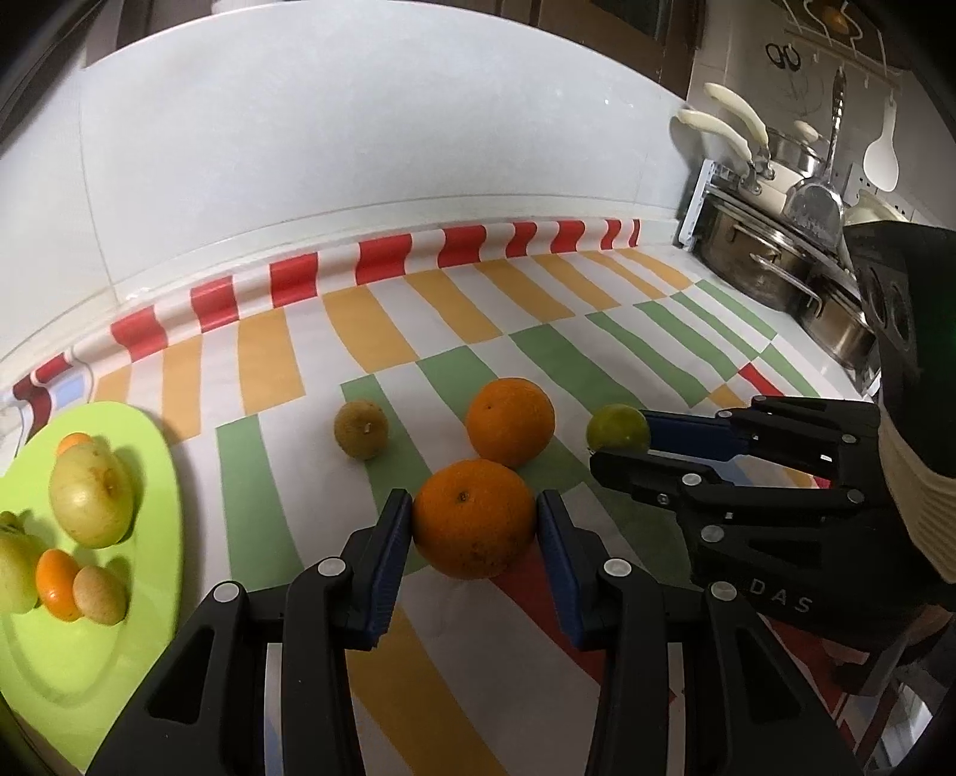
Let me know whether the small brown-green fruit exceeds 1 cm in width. yes
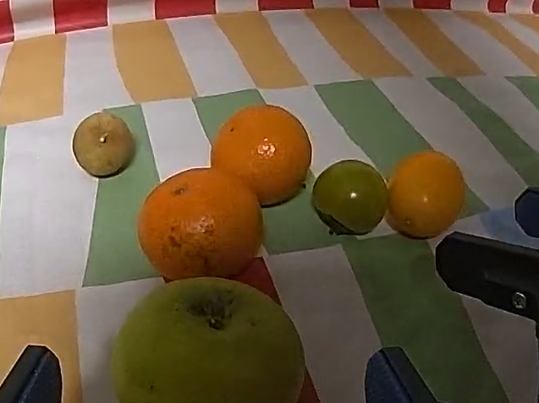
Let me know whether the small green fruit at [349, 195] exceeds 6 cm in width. no
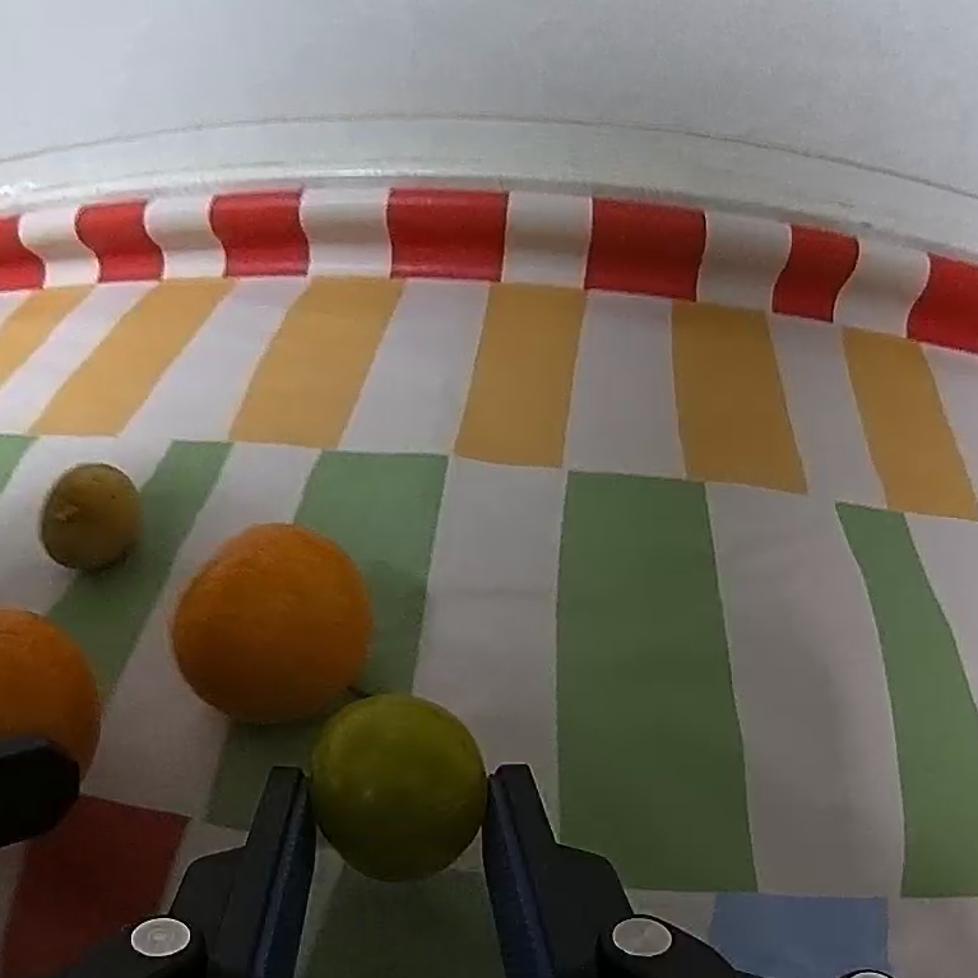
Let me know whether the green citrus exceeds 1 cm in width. yes
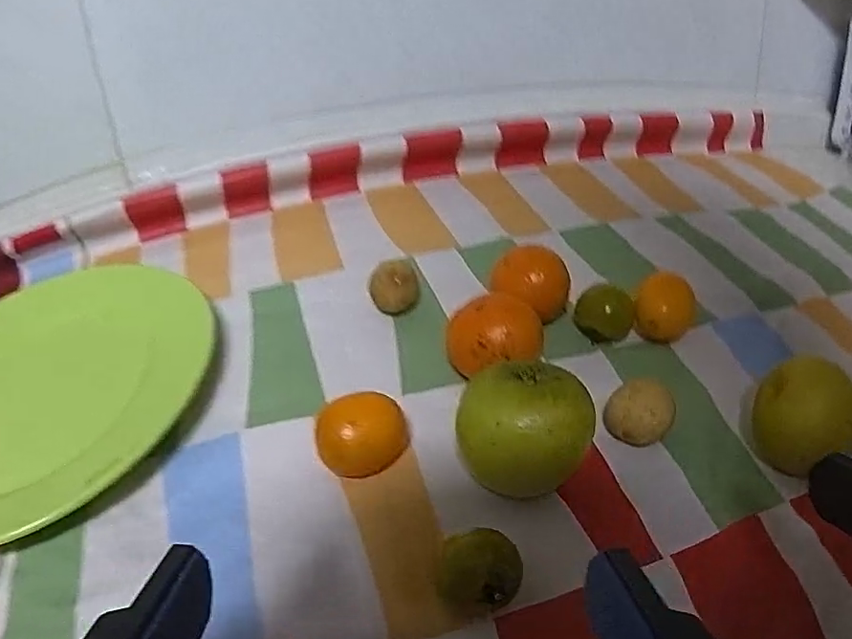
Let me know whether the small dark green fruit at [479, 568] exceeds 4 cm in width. no
